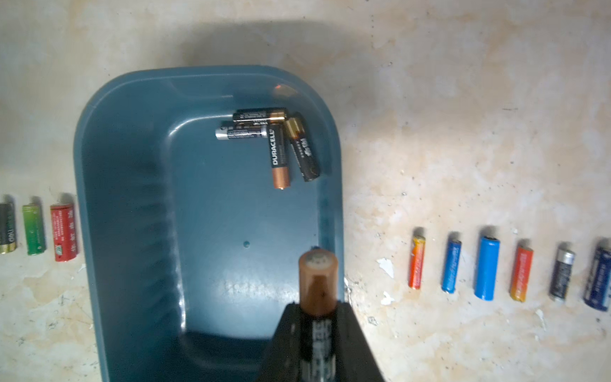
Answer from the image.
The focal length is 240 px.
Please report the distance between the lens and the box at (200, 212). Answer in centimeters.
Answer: It's roughly 21.2 centimeters from the lens.
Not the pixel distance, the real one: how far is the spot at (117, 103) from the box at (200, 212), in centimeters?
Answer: Roughly 9.8 centimeters.
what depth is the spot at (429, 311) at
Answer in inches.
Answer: 8.6 inches.
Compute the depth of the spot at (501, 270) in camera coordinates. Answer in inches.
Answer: I'd say 8.3 inches.
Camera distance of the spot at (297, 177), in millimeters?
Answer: It's about 205 millimeters away.
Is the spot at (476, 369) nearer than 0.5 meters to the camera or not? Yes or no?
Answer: Yes
